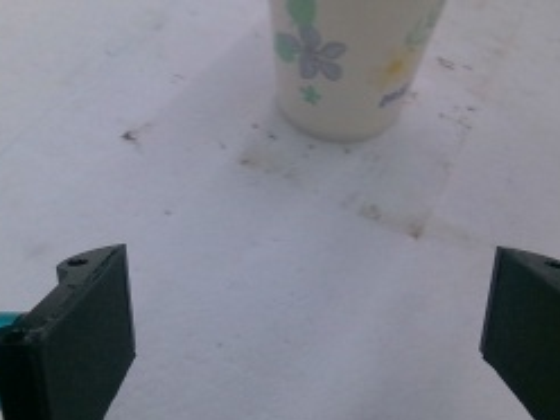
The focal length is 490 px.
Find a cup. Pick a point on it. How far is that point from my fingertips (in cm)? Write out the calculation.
Where the fingertips would meet: at (306, 303), depth ≈ 11.4 cm
Cup: at (348, 41), depth ≈ 15.5 cm
Ahead = object depth - fingertip depth = 15.5 - 11.4 = 4.1 cm
Right of the fingertips ≈ 1.7 cm
Down from the fingertips ≈ -8.0 cm
Distance = sqrt(ahead^2 + right^2 + down^2) = sqrt(4.1^2 + 1.7^2 + (-8.0)^2) = 9.1 cm
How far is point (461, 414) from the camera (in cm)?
14.3
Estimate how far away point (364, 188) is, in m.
0.186
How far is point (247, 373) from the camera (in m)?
0.150
